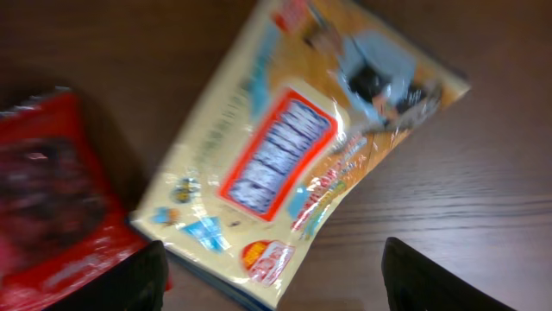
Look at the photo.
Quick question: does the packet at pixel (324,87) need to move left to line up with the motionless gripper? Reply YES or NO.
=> YES
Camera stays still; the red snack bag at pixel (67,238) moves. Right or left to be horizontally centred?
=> right
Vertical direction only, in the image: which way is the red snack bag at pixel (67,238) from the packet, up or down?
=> down
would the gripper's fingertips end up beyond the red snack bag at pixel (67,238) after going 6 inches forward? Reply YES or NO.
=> YES
